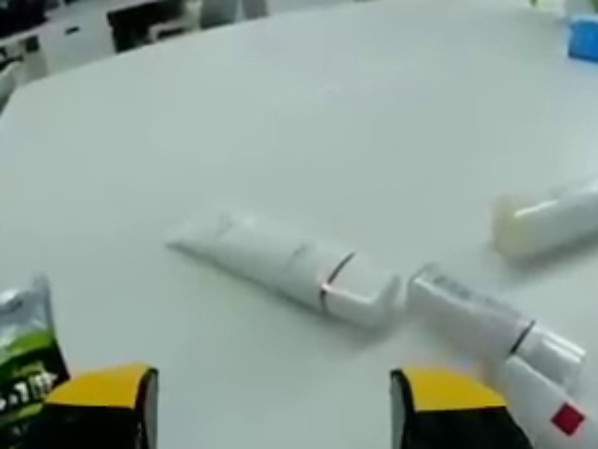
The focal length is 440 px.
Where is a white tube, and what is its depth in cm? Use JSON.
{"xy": [324, 277], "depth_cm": 26.6}
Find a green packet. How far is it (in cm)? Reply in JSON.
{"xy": [1, 359], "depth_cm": 25.0}
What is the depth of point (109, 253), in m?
0.352
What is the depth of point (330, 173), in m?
0.423
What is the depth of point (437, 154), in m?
0.429
